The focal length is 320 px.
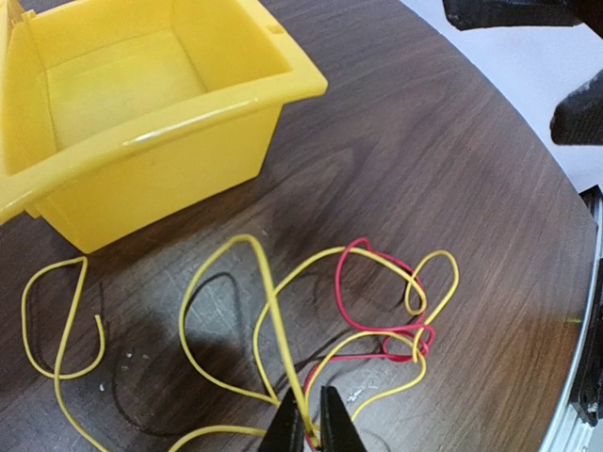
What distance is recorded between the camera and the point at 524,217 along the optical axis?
0.795 ft

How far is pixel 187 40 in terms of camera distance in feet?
0.569

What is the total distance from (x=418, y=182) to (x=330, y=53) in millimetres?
127

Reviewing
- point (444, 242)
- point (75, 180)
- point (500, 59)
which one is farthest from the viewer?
point (500, 59)

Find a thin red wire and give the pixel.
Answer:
(338,293)

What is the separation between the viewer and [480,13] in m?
0.078

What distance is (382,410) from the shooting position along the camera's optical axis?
150mm

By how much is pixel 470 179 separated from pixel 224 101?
210 millimetres

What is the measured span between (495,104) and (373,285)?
0.272 metres

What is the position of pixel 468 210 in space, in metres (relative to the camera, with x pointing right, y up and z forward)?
(0.119, 0.019, 0.218)

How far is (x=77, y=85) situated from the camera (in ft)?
0.495

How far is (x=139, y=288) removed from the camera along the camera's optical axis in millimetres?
134

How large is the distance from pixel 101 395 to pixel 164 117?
125mm

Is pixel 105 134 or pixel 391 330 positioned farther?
pixel 391 330

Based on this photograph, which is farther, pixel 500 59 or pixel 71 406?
pixel 500 59

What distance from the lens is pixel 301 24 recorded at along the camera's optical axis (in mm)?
233

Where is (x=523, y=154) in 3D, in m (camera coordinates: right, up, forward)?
(0.227, 0.086, 0.278)

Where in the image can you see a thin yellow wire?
[274, 312]

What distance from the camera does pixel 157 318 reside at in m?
0.133
